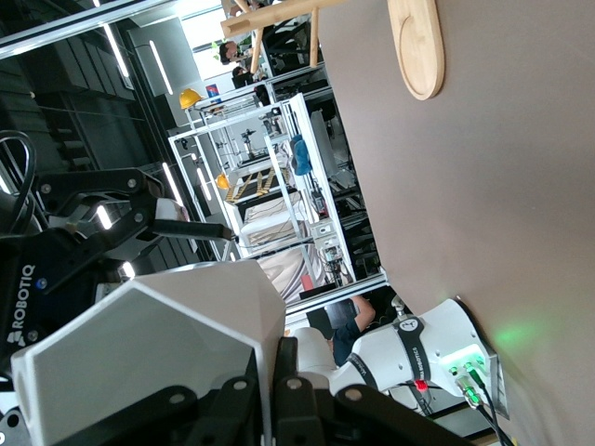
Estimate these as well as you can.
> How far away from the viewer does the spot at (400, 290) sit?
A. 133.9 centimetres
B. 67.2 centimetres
A.
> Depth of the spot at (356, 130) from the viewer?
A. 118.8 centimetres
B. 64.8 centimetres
A.
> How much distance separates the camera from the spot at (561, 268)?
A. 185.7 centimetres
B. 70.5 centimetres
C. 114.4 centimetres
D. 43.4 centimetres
D.
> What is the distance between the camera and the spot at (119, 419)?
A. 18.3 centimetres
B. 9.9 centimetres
B.
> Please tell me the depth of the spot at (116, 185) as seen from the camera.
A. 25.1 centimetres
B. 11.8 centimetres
A.
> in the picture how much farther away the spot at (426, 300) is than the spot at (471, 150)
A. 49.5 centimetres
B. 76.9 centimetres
A.
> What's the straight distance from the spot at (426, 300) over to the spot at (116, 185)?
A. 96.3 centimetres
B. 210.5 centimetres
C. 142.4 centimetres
A.
